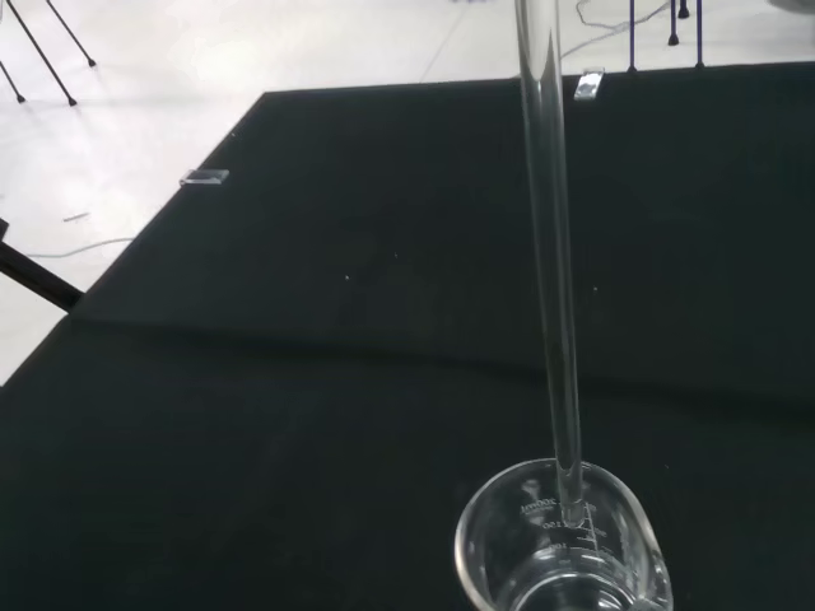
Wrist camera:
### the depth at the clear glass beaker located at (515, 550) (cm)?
I'd estimate 32.1cm.

